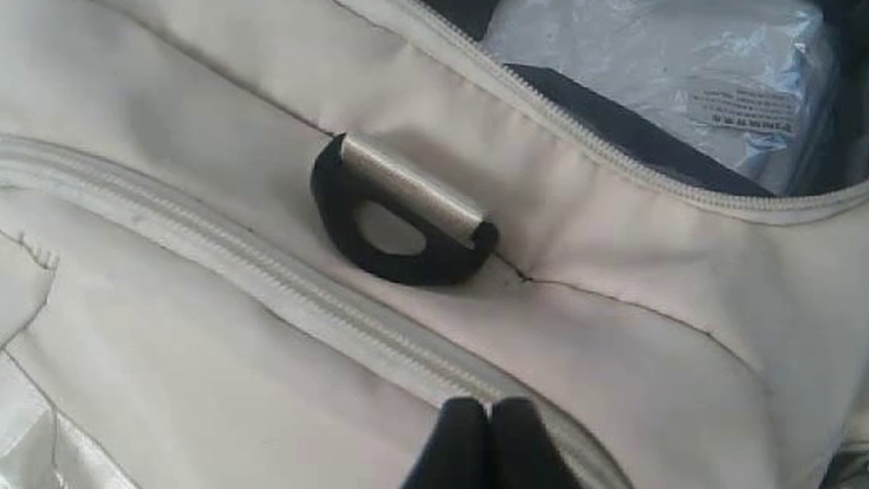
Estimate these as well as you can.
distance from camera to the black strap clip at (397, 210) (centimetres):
19.8
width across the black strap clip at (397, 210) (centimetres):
2.7
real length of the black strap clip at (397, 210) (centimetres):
4.6
